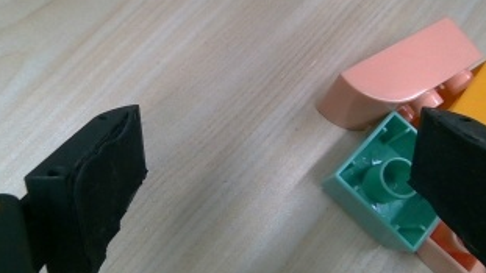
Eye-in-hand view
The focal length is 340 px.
To bring the green brick @ x=378, y=189 to the horizontal middle of the image, push it to the left.
In this shot, the vertical image direction of the green brick @ x=378, y=189 with respect to the pink rounded brick @ x=405, y=72 is down.
